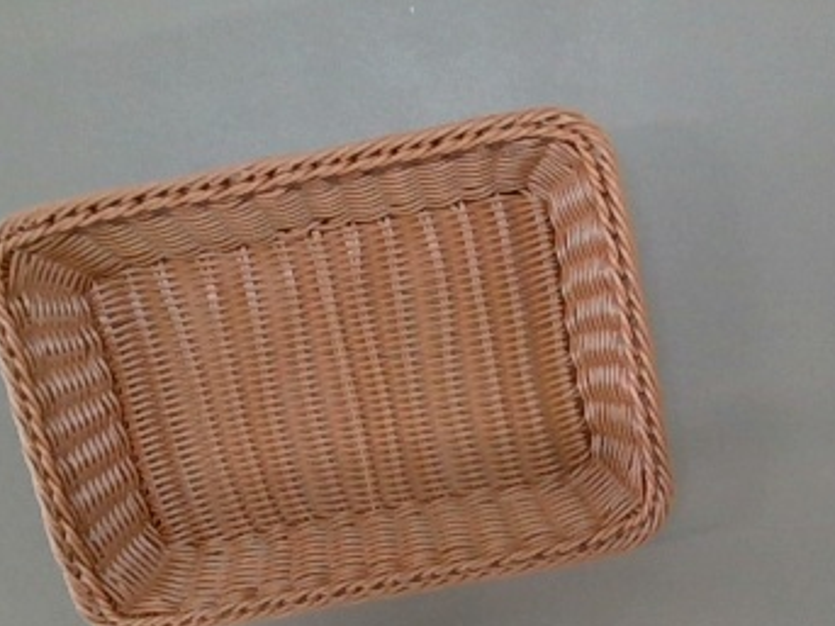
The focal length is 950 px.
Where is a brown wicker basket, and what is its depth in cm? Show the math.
Pixel: (346, 371)
Endpoints: (22, 437), (643, 318)
Span in pixels = √((643 - 22)² + (437 - 318)²) = 632 px
Real span ≈ 34.0 cm
Depth = focal length · real span / span in pixels = 950 · 34.0 / 632 = 51.1 cm
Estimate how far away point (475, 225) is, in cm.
54.7
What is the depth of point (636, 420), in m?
0.51
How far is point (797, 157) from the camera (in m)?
0.55
